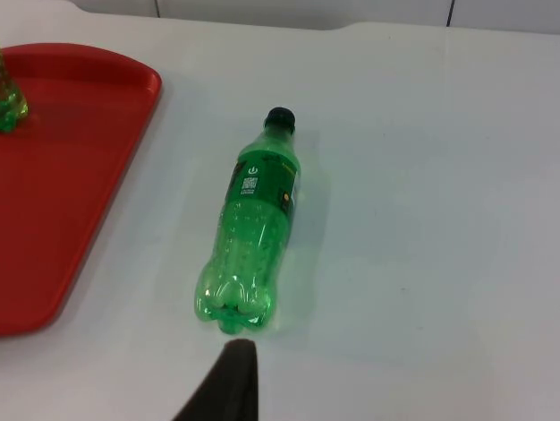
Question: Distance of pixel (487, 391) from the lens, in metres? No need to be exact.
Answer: Roughly 0.40 m from the viewpoint.

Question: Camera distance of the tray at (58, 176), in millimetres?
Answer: The tray at (58, 176) sits about 554 mm away.

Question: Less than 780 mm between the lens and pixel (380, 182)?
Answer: yes

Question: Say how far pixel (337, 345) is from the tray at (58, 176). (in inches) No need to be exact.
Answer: Approximately 13 in.

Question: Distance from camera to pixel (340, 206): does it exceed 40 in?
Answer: no

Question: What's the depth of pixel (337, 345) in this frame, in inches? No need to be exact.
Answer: Looks like 17 in.

